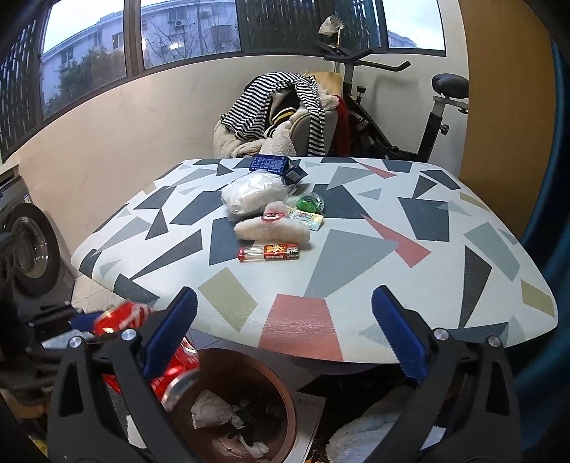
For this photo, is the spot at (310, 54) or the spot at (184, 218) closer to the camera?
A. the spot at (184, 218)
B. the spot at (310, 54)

A

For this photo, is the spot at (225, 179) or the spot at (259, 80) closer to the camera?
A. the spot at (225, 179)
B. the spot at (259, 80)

A

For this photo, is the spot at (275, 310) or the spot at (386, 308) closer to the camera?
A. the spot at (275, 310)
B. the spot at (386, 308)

B

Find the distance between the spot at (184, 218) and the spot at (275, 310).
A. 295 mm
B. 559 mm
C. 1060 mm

A

